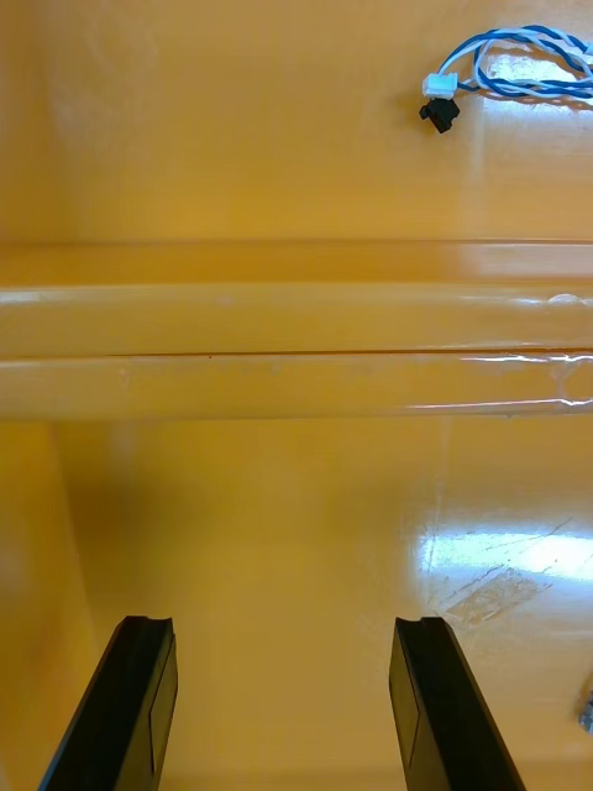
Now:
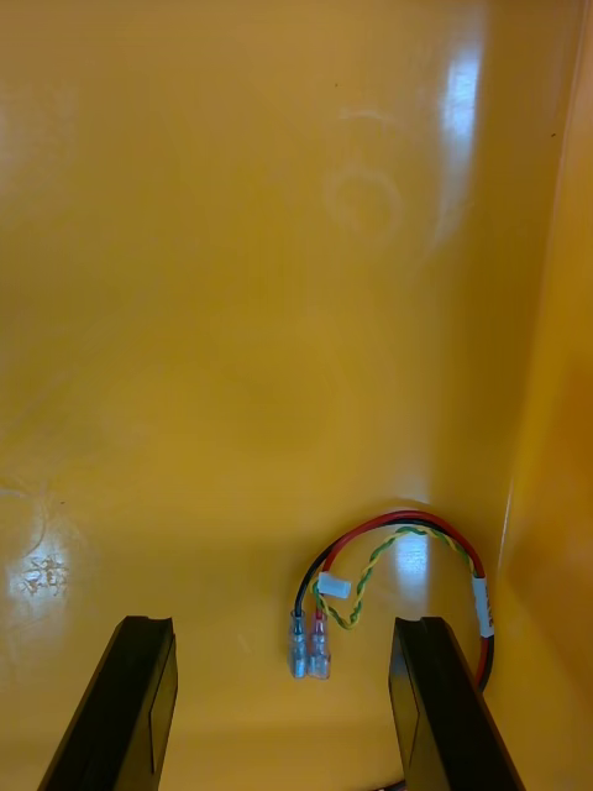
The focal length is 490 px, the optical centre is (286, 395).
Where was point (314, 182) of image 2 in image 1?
out of view
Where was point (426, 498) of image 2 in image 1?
out of view
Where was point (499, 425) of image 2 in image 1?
out of view
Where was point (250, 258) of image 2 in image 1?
out of view
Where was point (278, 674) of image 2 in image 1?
[568, 728]
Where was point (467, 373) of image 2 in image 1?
out of view
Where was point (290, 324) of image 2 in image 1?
out of view
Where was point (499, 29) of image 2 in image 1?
out of view
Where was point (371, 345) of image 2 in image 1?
out of view
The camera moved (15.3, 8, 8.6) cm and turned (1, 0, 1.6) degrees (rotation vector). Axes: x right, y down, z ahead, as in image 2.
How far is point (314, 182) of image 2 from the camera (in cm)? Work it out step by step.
In image 1: out of view, so can't triangulate
Depth: about 11.2 cm
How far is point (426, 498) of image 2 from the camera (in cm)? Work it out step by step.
In image 1: out of view, so can't triangulate
Depth: about 14.1 cm
